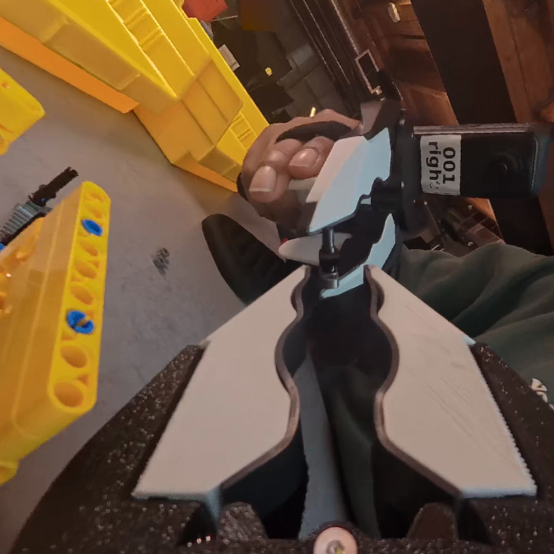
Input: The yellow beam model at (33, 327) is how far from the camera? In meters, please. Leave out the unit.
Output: 0.082
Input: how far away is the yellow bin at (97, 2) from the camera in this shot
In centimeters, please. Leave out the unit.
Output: 42.5
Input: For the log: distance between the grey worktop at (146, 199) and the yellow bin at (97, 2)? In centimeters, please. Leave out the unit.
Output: 22.4
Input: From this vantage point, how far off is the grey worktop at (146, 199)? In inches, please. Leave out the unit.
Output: 13.3
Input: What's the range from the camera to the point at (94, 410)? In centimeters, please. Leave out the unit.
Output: 16.3
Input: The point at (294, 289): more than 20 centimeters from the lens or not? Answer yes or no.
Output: no
